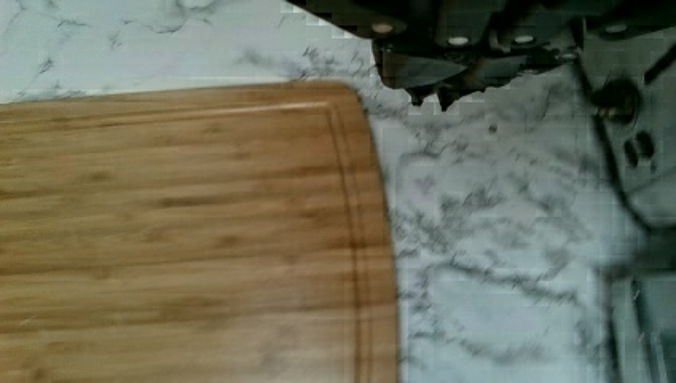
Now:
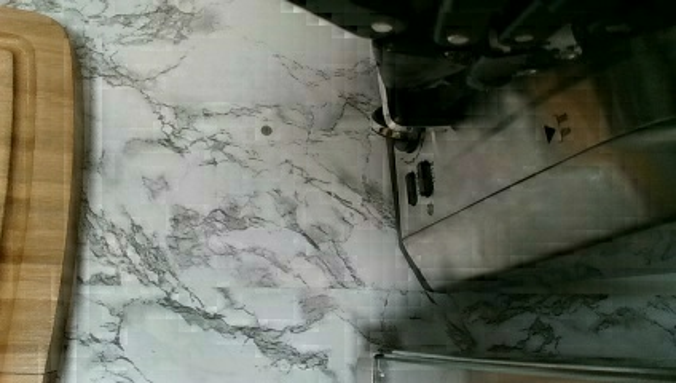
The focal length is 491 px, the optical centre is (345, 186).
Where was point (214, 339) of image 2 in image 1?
[489, 288]
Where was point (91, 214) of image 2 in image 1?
[390, 211]
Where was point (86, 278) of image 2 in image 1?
[397, 254]
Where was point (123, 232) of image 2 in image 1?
[412, 220]
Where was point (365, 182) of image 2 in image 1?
[579, 155]
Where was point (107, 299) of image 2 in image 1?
[413, 266]
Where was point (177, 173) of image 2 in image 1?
[437, 172]
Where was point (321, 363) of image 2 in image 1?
[570, 299]
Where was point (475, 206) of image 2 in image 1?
out of view
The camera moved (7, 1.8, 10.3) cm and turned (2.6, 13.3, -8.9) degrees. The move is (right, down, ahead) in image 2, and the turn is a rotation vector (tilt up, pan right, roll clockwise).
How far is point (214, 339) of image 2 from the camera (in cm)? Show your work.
Match in image 1: (489, 288)
Lens distortion: small
With the camera's turn undone = (489, 288) rotated by (-2.6, -13.3, 8.9) degrees = (354, 319)
Disparity in x = 354 - 214 = 140 px
Pixels from centre = 354 - 345 = 9 px
Depth = (focal length * move right - pixels from centre * move ahead) / disparity = (491 * 7 - 9 * 10.3) / 140 = (3437 - 92.7) / 140 = 3344.3 / 140 = 23.9 cm
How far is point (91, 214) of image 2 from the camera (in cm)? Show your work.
Match in image 1: (390, 211)
Lens distortion: small
With the camera's turn undone = (390, 211) rotated by (-2.6, -13.3, 8.9) degrees = (270, 231)
Disparity in x = 270 - 91 = 179 px
Pixels from centre = 270 - 345 = -75 px
Depth = (focal length * move right - pixels from centre * move ahead) / disparity = (491 * 7 - (-75) * 10.3) / 179 = (3437 - (-772.5)) / 179 = 4209.5 / 179 = 23.5 cm
